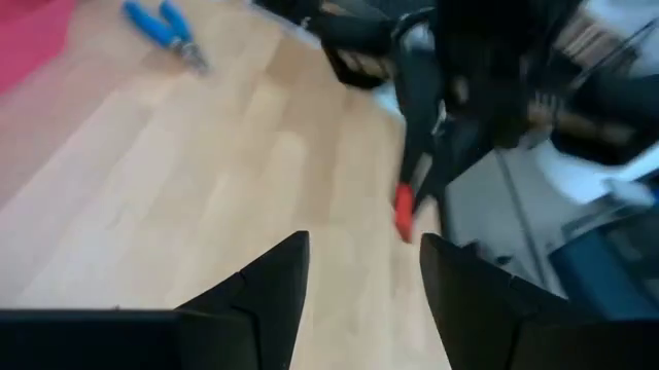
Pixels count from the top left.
(1) how far do I still have to push forward to be even with the small red bin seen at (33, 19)
Report lengths in metres. Round it.
Solution: about 0.24 meters
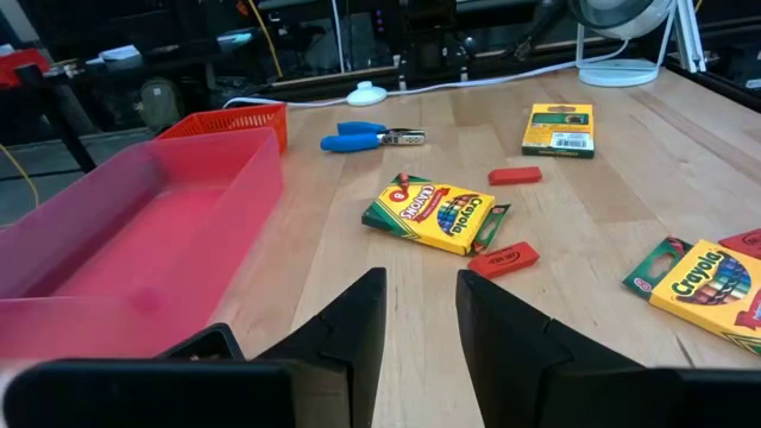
(2) how far do I still have to push forward to be even with the crayon box seen at (706, 290)
Report lengths in metres. Round it.
Solution: about 0.11 meters
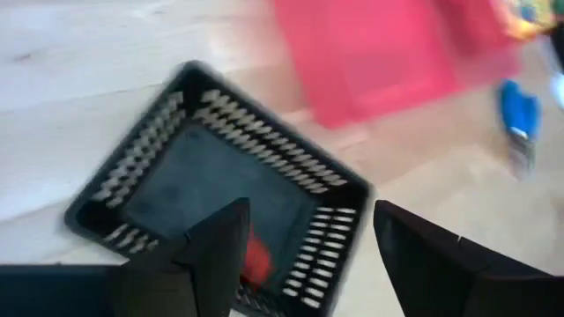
(3) how far do I still have to push forward to be even with the black bin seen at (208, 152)
Report lengths in metres. Round it.
Solution: about 0.11 meters
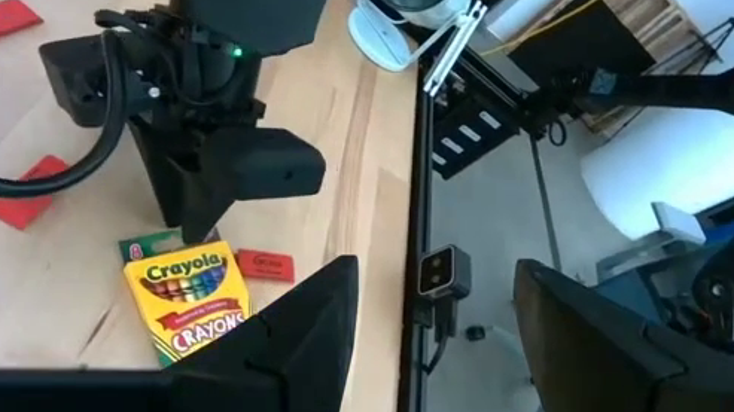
(4) how far do I still have to push forward to be even with the crayon box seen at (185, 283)
Report lengths in metres. Round it.
Solution: about 0.19 meters
